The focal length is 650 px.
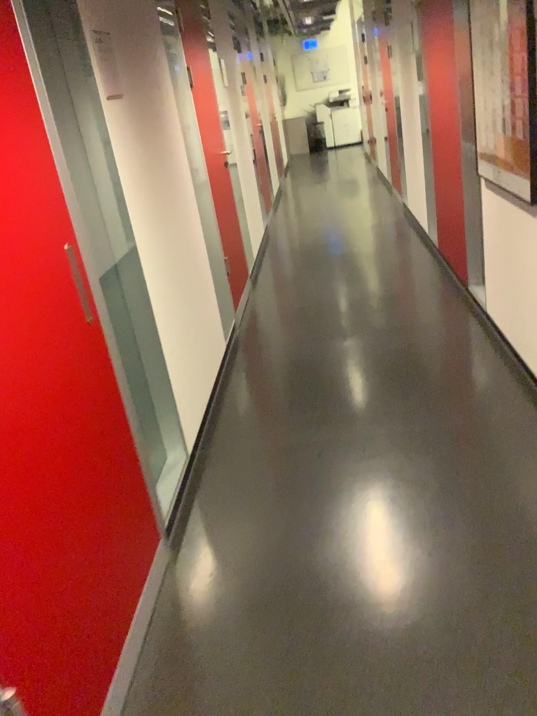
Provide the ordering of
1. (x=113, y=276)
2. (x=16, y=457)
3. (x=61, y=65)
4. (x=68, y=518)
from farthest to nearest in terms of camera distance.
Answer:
1. (x=113, y=276)
2. (x=61, y=65)
3. (x=68, y=518)
4. (x=16, y=457)

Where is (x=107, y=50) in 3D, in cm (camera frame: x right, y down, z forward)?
(-58, -110, 232)

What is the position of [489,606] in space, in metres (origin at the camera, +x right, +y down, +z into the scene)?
(0.62, 0.70, 1.84)

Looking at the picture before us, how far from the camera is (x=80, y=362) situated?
5.78 ft

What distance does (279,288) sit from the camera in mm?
4980

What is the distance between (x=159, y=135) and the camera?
2.82 metres

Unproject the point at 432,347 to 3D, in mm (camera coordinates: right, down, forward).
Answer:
(897, -60, 3571)

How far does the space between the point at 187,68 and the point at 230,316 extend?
155 cm

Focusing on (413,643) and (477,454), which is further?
(477,454)

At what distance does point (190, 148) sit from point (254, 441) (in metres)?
1.73

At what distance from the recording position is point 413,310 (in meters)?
4.15

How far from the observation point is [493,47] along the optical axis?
8.77 feet

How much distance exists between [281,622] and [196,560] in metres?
0.44

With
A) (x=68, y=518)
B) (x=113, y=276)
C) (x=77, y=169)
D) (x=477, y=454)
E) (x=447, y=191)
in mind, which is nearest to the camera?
(x=68, y=518)

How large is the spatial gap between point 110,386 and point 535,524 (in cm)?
143

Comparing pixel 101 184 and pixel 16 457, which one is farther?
pixel 101 184

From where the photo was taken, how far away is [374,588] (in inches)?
77.6

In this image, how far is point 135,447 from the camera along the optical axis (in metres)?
2.32

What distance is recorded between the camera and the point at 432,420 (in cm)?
283

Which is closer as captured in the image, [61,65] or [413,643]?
[413,643]

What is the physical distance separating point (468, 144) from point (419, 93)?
1.44 metres

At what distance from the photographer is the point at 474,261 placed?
3942mm

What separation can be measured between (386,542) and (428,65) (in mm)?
3339
